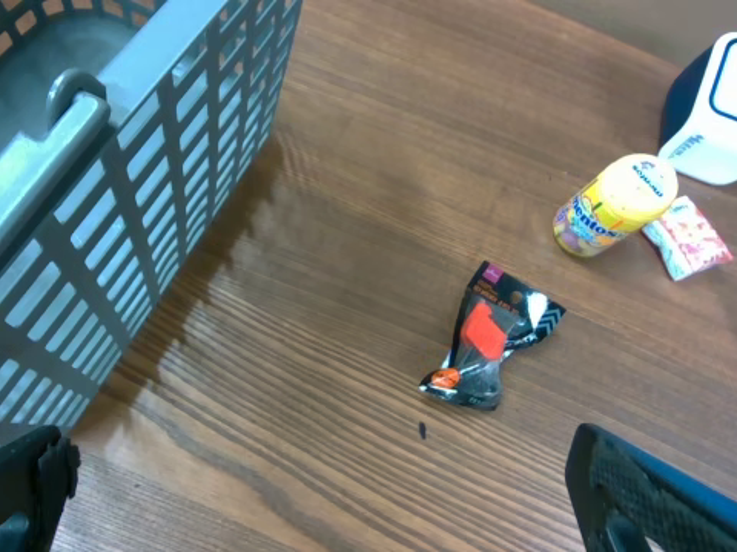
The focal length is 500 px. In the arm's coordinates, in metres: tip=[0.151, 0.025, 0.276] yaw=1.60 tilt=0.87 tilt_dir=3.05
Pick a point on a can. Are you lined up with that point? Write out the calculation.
Can: pixel (624, 200)
Where the gripper would land if lowered vertically: (260, 479)
Gap right in the image ~ 0.277 m
Gap up in the image ~ 0.210 m
Image right, in the arm's axes = (cos(yaw), sin(yaw)) = (cos(1.60), sin(1.60)) = (-0.029, 1.000)
Image up, in the arm's axes = (-sin(yaw), cos(yaw)) = (-1.000, -0.029)
Move = gap right * image right + gap up * image up = 0.277 * (-0.029, 1.000) + 0.210 * (-1.000, -0.029) = (-0.218, 0.271) m
New position = tip + move = (0.151, 0.025) + (-0.218, 0.271) = (-0.067, 0.296) m
Distance to move = sqrt((-0.218)**2 + 0.271**2) = 0.348 m
Lined up (within 0.02 m)? 0.348 >= 0.02, so no
